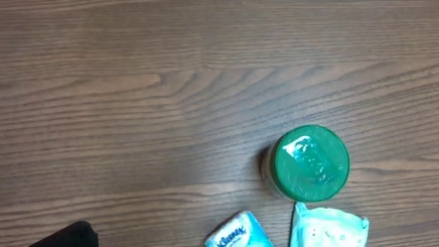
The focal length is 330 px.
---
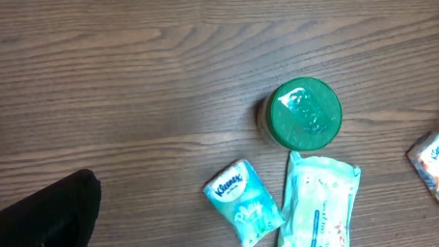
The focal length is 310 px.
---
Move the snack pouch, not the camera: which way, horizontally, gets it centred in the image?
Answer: Left.
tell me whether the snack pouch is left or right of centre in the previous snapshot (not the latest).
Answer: Right.
